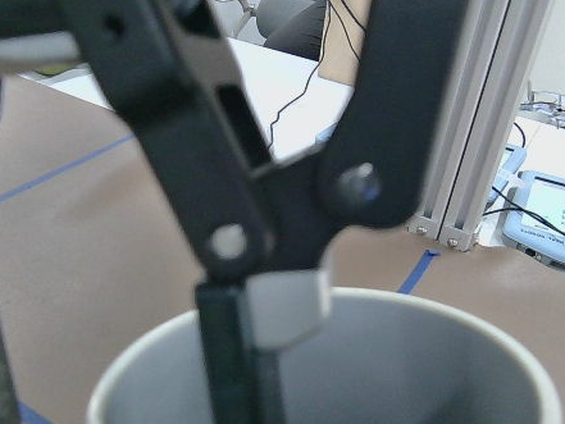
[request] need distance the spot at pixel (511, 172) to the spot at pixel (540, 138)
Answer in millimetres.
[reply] I get 232 mm.
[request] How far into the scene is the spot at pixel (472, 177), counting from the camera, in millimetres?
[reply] Approximately 561 mm.
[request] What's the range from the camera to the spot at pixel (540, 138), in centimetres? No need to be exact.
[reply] Approximately 112 cm.
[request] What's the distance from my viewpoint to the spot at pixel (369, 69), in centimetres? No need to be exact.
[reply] That's 8 cm.
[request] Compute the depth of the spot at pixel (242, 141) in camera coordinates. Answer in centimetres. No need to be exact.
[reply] Approximately 11 cm.
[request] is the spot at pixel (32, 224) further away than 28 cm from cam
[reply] Yes.
